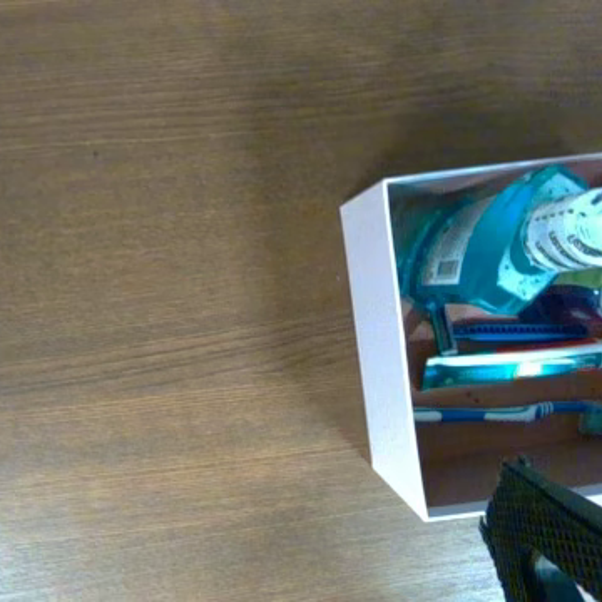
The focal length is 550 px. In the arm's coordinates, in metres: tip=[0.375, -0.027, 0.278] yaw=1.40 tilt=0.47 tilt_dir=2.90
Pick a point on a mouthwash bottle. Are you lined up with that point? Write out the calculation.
Mouthwash bottle: pixel (527, 233)
Spot straight below the gripper: (214, 356)
Gap right in the image ≈ 0.143 m
Gap up in the image ≈ 0.069 m
Image right, in the arm's axes = (cos(yaw), sin(yaw)) = (cos(1.40), sin(1.40)) = (0.170, 0.985)
Image up, in the arm's axes = (-sin(yaw), cos(yaw)) = (-0.985, 0.170)
Move = gap right × image right + gap up × image up = 0.143 × (0.170, 0.985) + 0.069 × (-0.985, 0.170) = (-0.044, 0.153) m
Target = tip + move = (0.375, -0.027) + (-0.044, 0.153) = (0.331, 0.126) m
Length of the move = √((-0.044)² + 0.153²) = 0.159 m
Lined up (within 0.02 m)? 0.159 ≥ 0.02, so no
